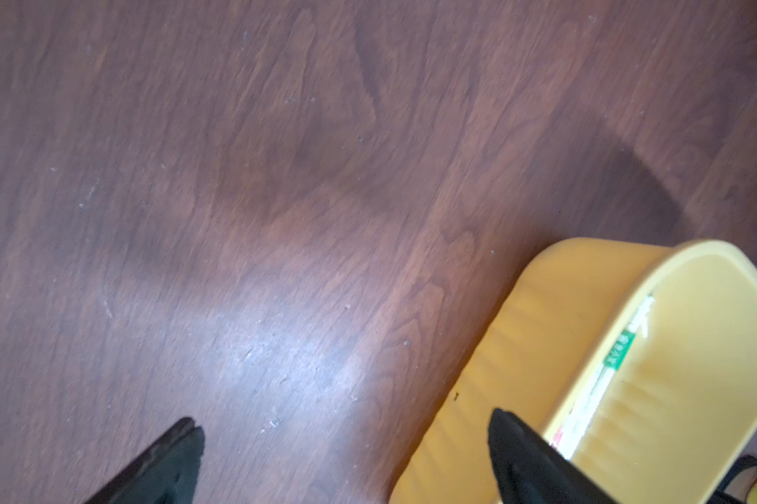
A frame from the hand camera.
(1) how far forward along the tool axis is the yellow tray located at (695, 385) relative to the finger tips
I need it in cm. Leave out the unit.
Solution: 7.5
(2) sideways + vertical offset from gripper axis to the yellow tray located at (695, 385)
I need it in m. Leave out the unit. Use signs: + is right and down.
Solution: [+0.224, +0.076]
